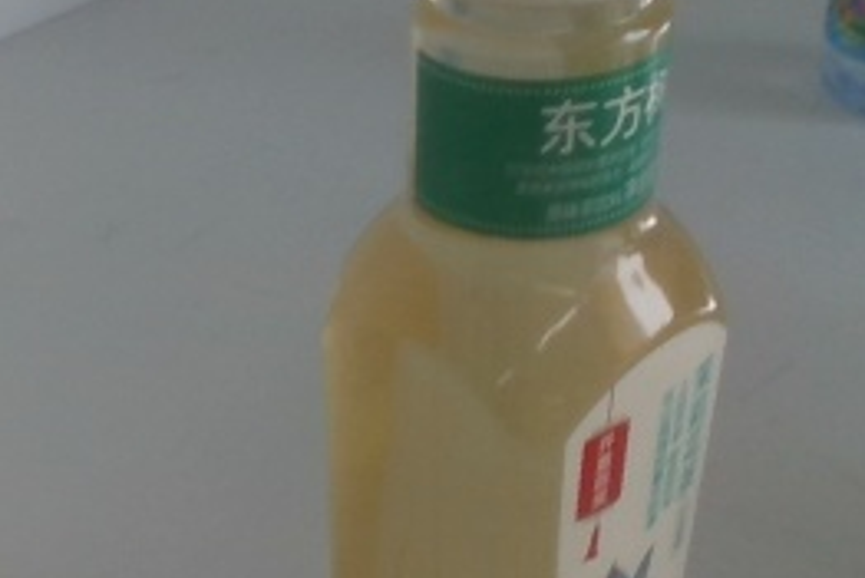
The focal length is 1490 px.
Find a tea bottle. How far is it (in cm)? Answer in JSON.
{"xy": [523, 394], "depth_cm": 23.2}
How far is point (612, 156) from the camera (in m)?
0.218
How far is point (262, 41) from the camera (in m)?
0.654
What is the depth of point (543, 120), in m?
0.214
